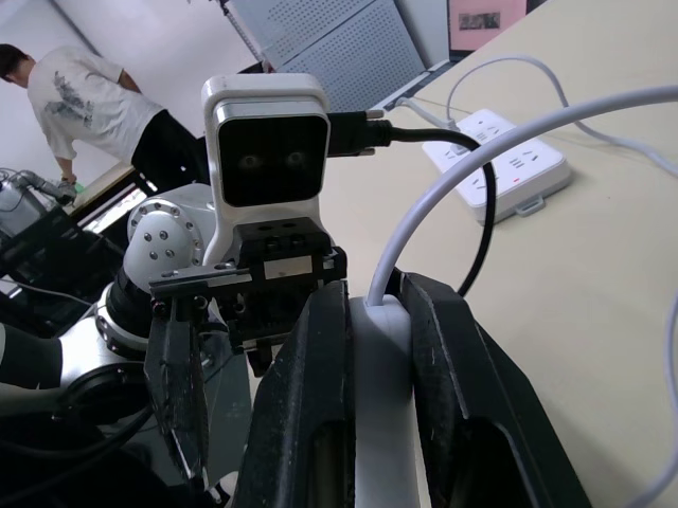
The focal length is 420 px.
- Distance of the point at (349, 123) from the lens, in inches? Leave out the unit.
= 6.4
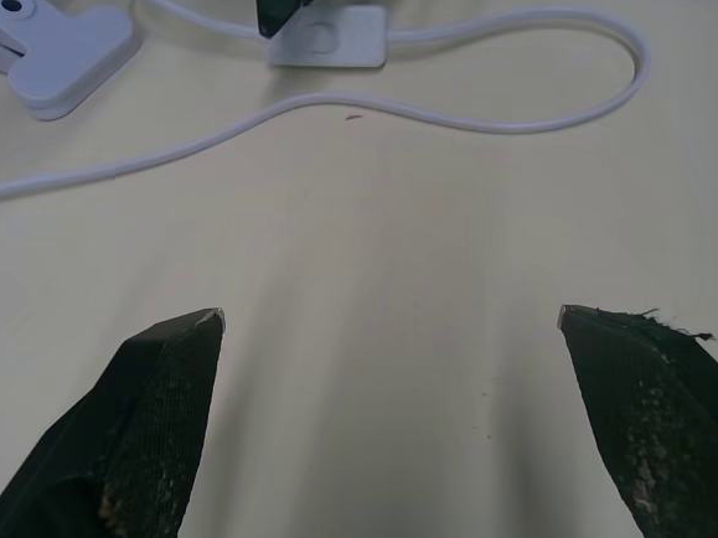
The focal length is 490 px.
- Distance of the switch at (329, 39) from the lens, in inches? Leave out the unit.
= 8.9
